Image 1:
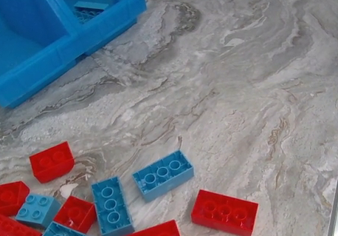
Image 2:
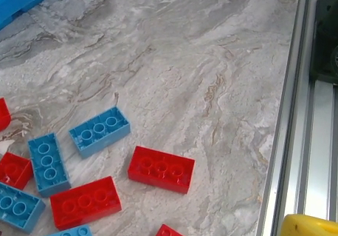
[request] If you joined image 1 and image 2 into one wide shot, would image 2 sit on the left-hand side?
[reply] no
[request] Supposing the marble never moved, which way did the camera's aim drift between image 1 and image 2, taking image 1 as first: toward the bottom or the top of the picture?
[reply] the bottom
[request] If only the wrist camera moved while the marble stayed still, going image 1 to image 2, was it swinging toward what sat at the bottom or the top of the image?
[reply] the bottom
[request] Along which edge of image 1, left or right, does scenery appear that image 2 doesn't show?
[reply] left
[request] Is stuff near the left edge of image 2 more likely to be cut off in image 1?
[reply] no
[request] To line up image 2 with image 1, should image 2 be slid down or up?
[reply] down
